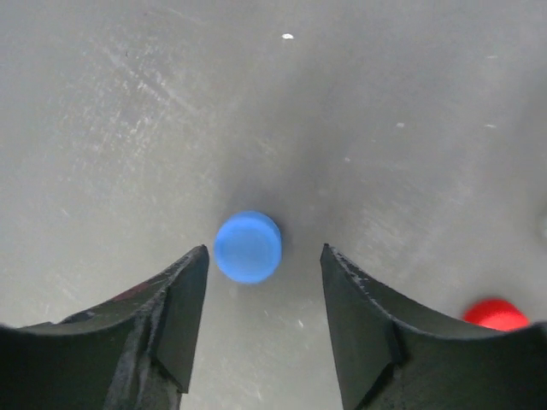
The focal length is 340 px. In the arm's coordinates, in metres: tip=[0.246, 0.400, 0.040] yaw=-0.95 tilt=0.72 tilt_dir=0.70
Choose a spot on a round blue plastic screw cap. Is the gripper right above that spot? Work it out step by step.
Round blue plastic screw cap: pixel (248, 243)
Where the gripper would land: (266, 248)
Offset right in the image ~ -0.009 m
Offset up in the image ~ 0.001 m
Image right, in the arm's axes = (cos(yaw), sin(yaw)) = (cos(-0.95), sin(-0.95)) = (0.582, -0.813)
Image up, in the arm's axes = (-sin(yaw), cos(yaw)) = (0.813, 0.582)
Move = offset right * image right + offset up * image up = -0.009 * (0.582, -0.813) + 0.001 * (0.813, 0.582) = (-0.004, 0.008) m
Target = tip + move = (0.246, 0.400) + (-0.004, 0.008) = (0.242, 0.408) m
Length of the move = sqrt((-0.004)**2 + 0.008**2) = 0.009 m
Lined up (within 0.02 m)? 0.009 < 0.02, so yes
